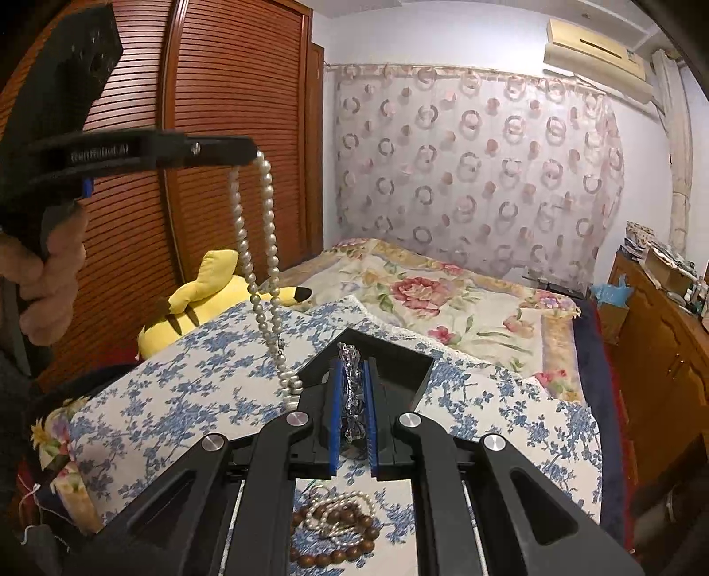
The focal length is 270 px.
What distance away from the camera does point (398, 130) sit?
5.835 feet

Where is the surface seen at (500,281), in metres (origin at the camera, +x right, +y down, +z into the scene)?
(0.745, -0.089, 1.242)

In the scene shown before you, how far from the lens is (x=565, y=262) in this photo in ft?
5.093

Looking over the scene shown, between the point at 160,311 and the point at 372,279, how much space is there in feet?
2.923

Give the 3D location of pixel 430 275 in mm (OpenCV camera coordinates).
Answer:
(378, -117, 1304)

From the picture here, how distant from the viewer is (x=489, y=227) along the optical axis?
70.63 inches

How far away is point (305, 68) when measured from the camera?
3.161ft

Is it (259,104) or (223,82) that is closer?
(223,82)

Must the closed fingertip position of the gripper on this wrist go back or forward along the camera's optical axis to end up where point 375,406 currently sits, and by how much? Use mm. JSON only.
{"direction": "back", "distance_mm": 44}

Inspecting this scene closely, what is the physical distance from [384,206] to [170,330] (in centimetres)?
189.7

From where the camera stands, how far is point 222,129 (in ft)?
2.540

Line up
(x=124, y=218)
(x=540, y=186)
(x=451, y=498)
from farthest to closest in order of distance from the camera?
(x=540, y=186) > (x=124, y=218) > (x=451, y=498)

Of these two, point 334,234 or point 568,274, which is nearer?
point 568,274

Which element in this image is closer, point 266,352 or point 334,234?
point 266,352

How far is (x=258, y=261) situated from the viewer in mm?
1170

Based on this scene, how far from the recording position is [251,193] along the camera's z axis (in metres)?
1.019

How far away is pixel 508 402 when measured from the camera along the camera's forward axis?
31.6 cm

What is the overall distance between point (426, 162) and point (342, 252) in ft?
3.457

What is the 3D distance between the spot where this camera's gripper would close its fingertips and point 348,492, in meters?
0.185

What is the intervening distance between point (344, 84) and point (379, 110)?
422 mm

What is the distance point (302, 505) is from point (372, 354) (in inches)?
8.47

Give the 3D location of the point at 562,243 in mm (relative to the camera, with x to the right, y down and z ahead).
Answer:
(1514, -402, 1517)

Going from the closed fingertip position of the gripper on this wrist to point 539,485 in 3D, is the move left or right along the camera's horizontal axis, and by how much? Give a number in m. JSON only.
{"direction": "right", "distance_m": 0.046}

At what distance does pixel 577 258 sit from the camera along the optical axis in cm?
147.9

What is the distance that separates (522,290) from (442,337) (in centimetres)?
62.6

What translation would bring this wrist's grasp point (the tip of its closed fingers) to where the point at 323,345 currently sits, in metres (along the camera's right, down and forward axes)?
(-0.049, 0.038, 0.304)

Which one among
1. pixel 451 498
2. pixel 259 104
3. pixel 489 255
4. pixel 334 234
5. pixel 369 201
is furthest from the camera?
pixel 334 234
